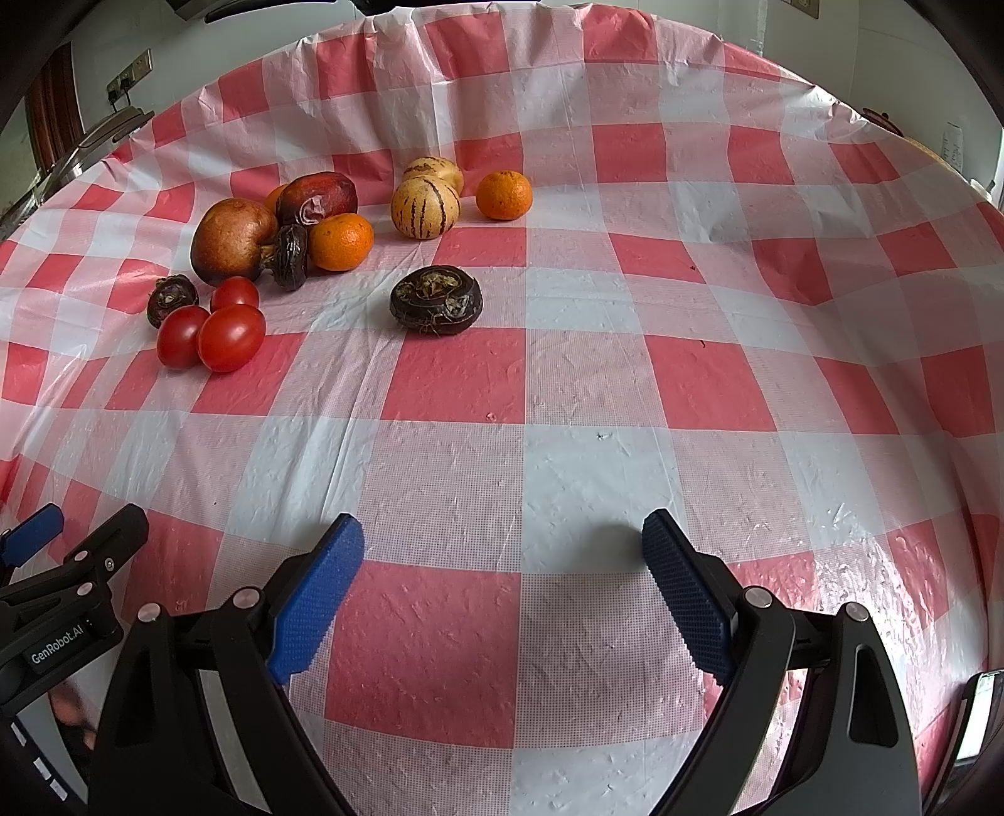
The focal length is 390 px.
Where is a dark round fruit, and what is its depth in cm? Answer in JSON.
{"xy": [437, 299], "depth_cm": 16.0}
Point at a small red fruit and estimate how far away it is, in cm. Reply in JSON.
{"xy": [235, 290], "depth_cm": 17.2}
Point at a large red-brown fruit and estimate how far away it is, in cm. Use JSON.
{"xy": [315, 196], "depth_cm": 20.7}
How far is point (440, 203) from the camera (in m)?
0.211
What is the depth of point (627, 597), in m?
0.104
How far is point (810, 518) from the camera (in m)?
0.114
